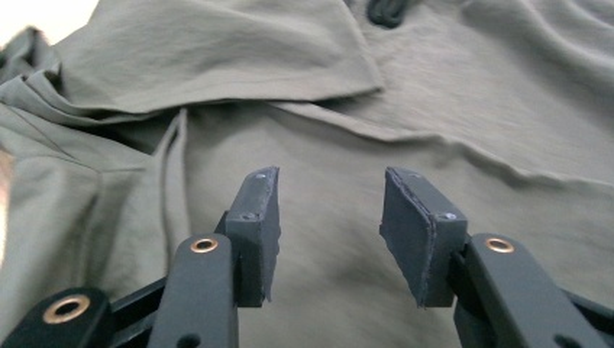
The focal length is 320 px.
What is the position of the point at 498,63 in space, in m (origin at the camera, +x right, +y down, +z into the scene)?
(0.115, -0.066, 0.187)

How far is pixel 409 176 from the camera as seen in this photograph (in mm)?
94

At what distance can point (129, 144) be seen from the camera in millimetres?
174

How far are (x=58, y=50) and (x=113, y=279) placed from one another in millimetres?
149

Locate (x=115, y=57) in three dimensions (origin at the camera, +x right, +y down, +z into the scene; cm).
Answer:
(-10.5, -6.4, 17.2)

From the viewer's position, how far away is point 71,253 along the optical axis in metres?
0.12

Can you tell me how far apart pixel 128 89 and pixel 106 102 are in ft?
0.04

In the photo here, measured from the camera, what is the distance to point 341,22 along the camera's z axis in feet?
0.61

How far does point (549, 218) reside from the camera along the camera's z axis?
0.429 feet

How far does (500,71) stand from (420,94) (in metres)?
0.05

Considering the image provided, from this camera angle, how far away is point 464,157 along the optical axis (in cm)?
15.1

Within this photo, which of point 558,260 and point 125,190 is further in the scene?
point 125,190

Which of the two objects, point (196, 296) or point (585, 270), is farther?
point (585, 270)

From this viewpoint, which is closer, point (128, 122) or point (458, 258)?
point (458, 258)

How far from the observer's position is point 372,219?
139mm

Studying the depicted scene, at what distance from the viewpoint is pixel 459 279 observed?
2.72 inches

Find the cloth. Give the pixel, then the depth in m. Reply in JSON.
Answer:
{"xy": [436, 109], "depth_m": 0.170}

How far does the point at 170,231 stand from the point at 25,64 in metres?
0.16
